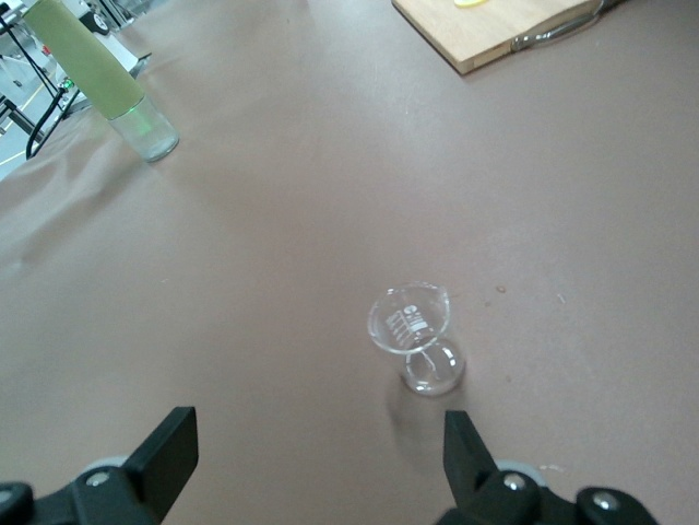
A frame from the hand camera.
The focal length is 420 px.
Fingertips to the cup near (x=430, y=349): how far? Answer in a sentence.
Distance from the claw tips to the cup near (x=430, y=349) is estimated at 140 mm.
